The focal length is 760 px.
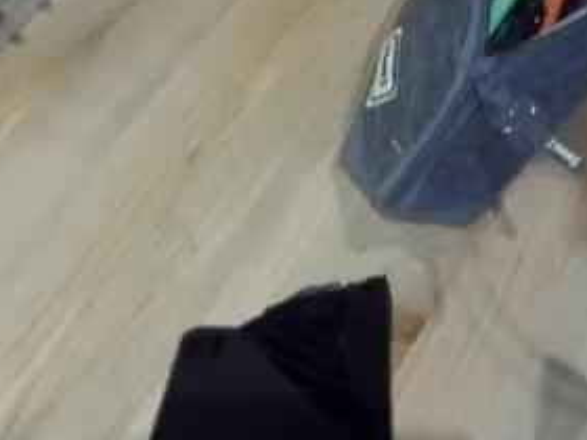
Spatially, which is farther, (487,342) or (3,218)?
(3,218)

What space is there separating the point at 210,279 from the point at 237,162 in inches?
2.51

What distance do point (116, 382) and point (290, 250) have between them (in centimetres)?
10.2

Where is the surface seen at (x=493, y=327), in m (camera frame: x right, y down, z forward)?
(0.100, 0.054, 0.369)

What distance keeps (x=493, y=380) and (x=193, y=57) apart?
231 mm

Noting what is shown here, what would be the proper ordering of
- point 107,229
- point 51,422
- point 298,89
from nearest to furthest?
point 51,422 → point 107,229 → point 298,89

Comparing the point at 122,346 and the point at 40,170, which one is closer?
the point at 122,346

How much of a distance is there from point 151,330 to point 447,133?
167mm

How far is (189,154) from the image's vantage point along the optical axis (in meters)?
0.404

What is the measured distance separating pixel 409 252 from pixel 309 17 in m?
0.146

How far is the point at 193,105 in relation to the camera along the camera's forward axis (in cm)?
41.3

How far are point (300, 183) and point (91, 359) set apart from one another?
131 mm

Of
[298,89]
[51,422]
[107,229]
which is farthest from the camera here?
[298,89]

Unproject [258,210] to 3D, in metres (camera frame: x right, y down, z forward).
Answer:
(-0.017, -0.005, 0.393)

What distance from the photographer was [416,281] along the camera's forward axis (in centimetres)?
37.8

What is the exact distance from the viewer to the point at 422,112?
1.090 feet

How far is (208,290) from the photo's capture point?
0.379m

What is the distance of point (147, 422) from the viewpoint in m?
0.358

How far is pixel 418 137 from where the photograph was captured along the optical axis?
331mm

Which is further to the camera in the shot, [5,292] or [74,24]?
[74,24]

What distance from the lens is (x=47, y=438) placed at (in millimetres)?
357

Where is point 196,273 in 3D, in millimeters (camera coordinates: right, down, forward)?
(-47, 26, 382)

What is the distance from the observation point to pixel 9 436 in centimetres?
35.8
